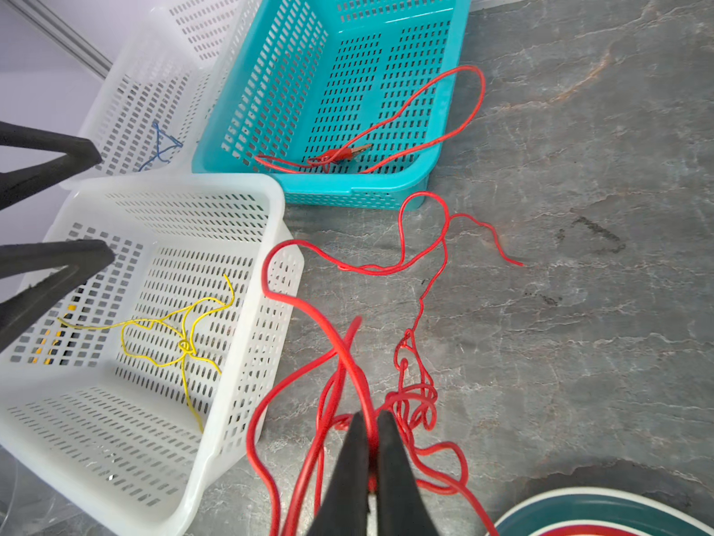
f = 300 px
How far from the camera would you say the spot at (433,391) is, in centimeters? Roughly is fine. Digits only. 26
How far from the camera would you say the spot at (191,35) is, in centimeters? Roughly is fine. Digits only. 55
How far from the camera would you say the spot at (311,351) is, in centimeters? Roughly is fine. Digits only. 32
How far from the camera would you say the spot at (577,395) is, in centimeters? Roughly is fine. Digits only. 22
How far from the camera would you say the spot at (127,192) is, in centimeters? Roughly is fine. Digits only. 37
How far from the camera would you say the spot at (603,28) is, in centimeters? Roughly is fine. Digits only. 30
